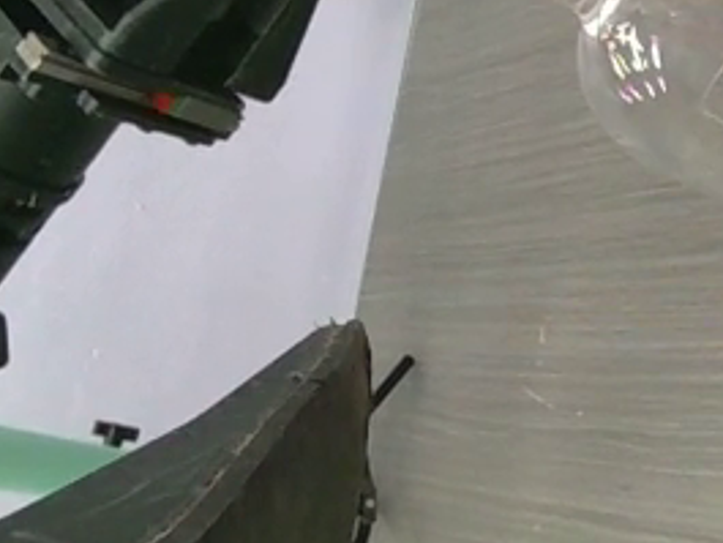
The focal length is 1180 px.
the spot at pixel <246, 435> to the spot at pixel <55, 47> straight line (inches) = 9.5
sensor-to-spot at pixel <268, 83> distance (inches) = 14.2
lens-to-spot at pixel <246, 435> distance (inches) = 4.2
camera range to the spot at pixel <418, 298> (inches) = 34.9
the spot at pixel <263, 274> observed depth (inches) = 40.2
